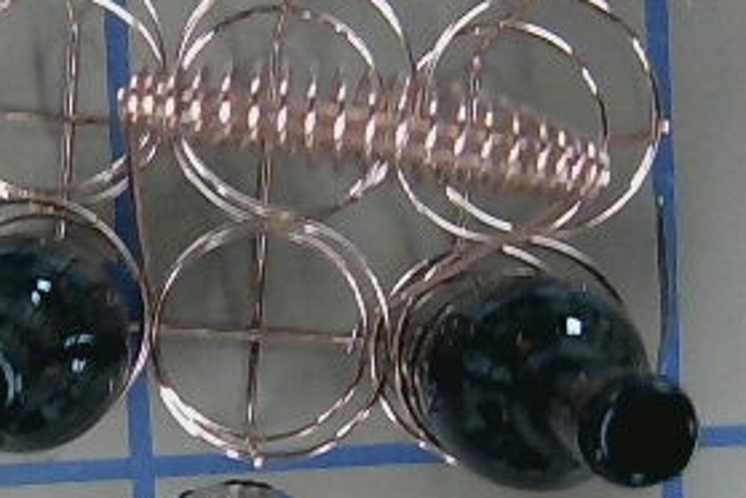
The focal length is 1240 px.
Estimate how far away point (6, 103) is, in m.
0.531
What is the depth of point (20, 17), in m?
0.528
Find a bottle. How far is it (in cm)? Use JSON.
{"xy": [528, 376], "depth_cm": 35.2}
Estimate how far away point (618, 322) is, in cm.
36.7
